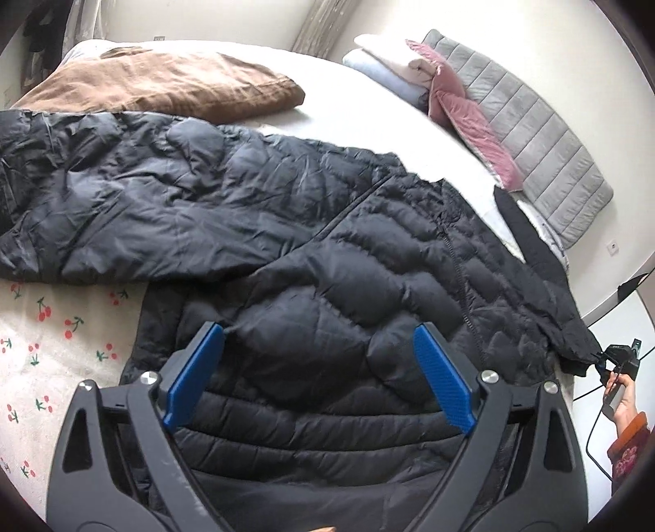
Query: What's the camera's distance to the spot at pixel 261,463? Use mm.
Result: 104 mm
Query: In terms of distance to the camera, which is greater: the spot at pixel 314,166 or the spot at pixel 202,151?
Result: The spot at pixel 314,166
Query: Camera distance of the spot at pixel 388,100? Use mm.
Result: 910 mm
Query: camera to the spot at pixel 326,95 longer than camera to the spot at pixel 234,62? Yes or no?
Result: Yes
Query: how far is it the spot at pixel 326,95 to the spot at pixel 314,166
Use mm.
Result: 482 mm
